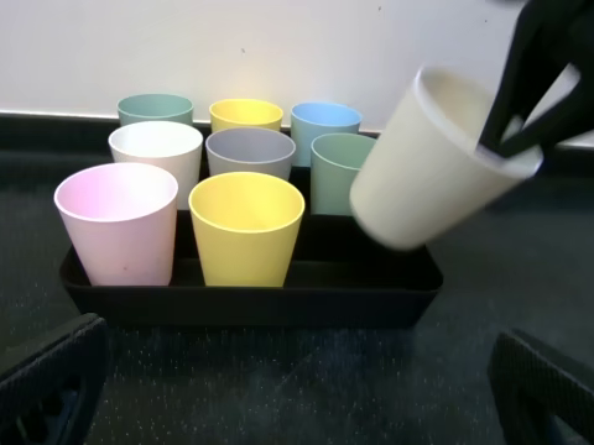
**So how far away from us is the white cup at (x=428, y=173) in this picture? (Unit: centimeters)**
19.7 centimeters

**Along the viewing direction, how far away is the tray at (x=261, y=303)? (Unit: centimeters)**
26.3 centimeters

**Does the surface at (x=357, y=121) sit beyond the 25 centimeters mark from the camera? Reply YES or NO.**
YES

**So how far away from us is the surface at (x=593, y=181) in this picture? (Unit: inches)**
21.8 inches

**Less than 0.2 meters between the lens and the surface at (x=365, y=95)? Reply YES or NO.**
NO

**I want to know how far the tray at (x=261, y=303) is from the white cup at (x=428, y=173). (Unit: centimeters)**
13.4 centimeters

